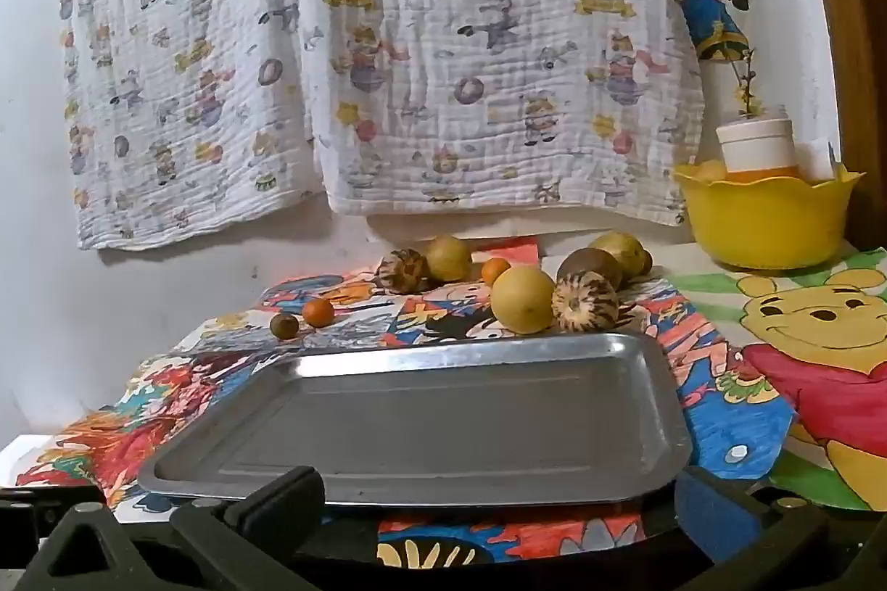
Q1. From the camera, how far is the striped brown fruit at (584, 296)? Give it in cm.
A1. Approx. 39.5 centimetres.

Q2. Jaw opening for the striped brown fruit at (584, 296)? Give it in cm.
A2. Approx. 4.9 centimetres.

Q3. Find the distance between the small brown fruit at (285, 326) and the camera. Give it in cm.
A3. Approx. 50.9 centimetres.

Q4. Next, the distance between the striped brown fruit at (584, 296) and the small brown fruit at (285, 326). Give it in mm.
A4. Approx. 298 millimetres.

